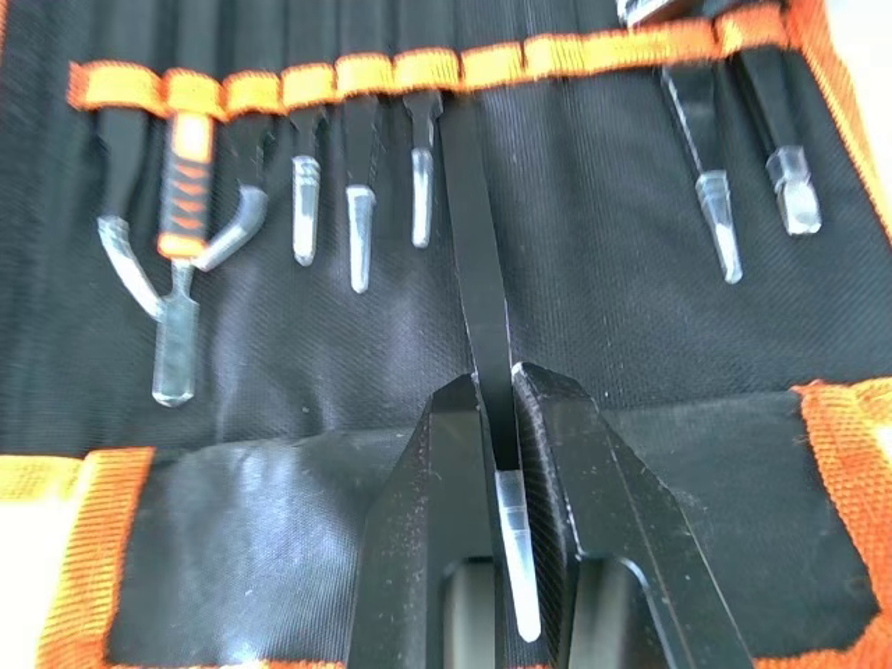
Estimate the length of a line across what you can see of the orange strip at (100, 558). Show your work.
Actual span ≈ 1.0 cm
Opposite edges: (67, 551), (121, 564)
Apparent span = √((121 − 67)² + (564 − 551)²) = 56 px
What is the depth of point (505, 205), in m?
0.129
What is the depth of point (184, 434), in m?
0.120
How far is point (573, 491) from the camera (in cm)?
6.3
